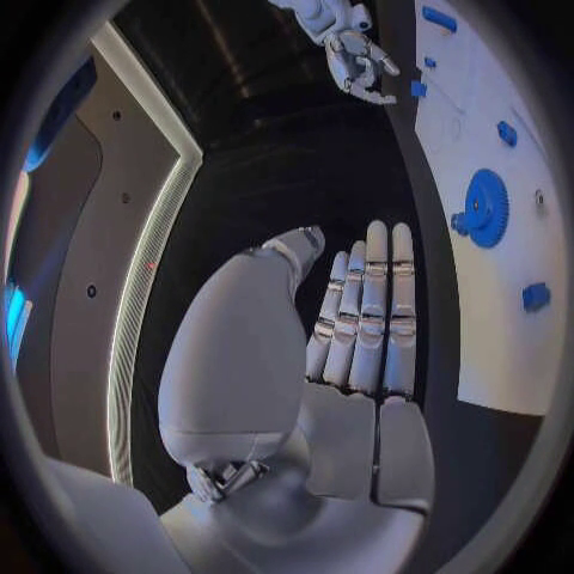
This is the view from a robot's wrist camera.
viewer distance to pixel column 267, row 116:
106 centimetres.
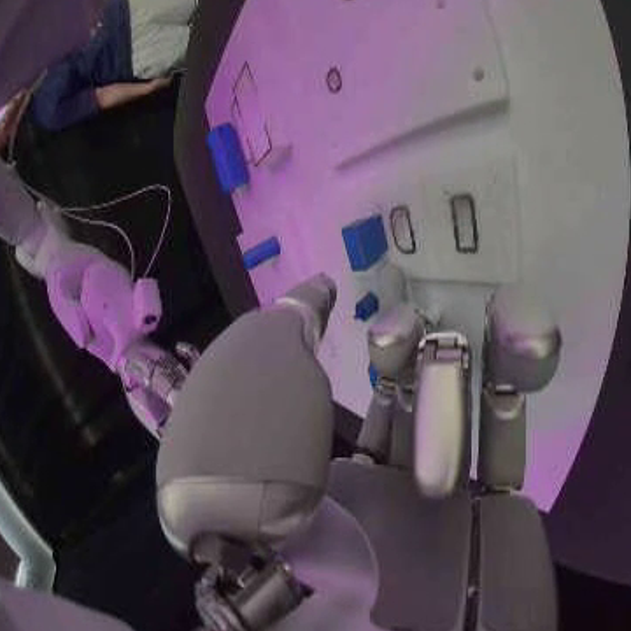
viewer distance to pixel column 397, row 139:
11 centimetres.
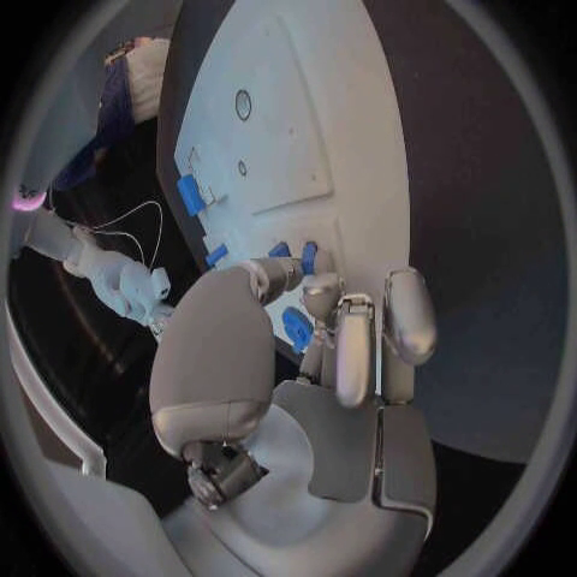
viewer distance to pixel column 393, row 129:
6 centimetres.
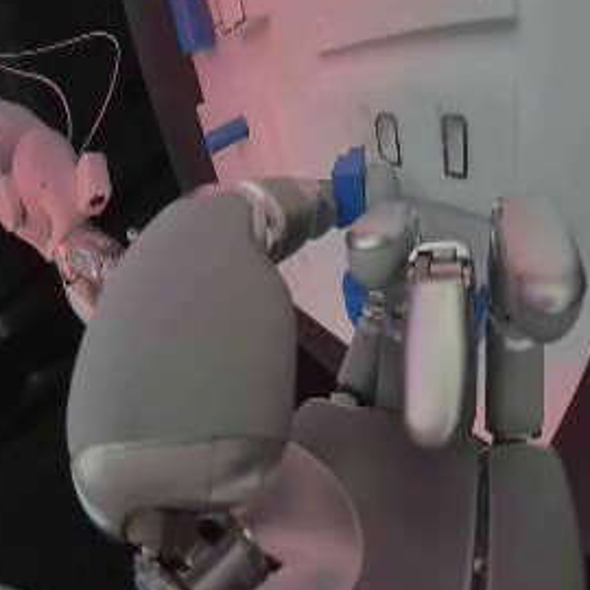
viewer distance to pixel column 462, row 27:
8 centimetres.
